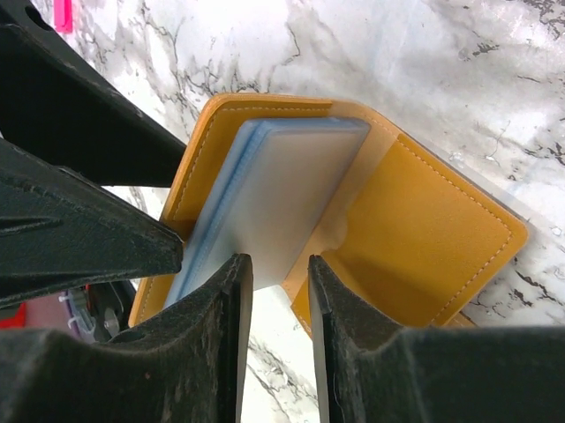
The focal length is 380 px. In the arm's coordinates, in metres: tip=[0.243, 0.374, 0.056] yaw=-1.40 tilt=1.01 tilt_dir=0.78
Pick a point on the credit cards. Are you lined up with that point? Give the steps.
Credit cards: at (278, 203)
Spot straight below the gripper: (332, 248)
Offset right in the image: about 0.001 m
Offset up in the image: about 0.023 m
Image right, in the arm's axes = (cos(yaw), sin(yaw)) = (cos(-1.40), sin(-1.40)) = (0.170, -0.985)
Image up, in the arm's axes = (-sin(yaw), cos(yaw)) = (0.985, 0.170)
Move = offset right * image right + offset up * image up = 0.001 * (0.170, -0.985) + 0.023 * (0.985, 0.170) = (0.023, 0.003) m
Goal = tip + move = (0.243, 0.374) + (0.023, 0.003) = (0.266, 0.377) m
Length of the move = sqrt(0.023^2 + 0.003^2) = 0.023 m
Lined up (within 0.02 m)? 0.023 >= 0.02, so no
